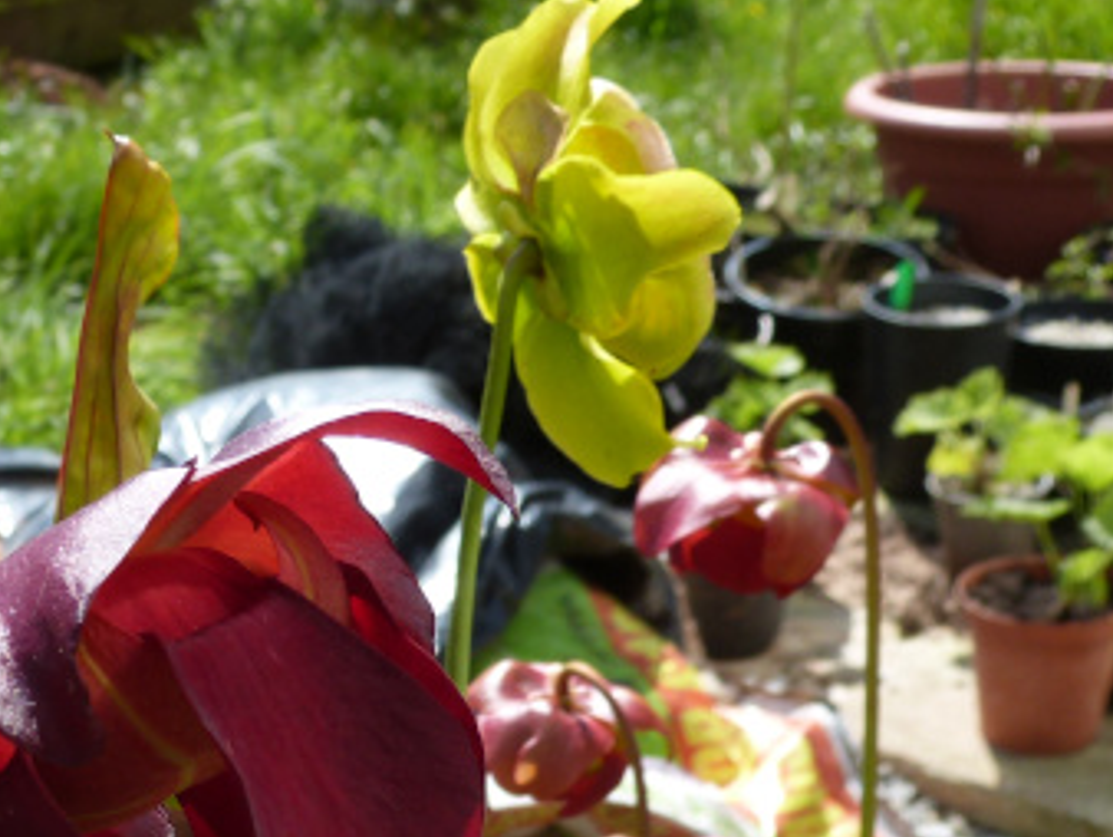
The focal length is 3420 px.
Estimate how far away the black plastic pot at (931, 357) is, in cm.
318.7
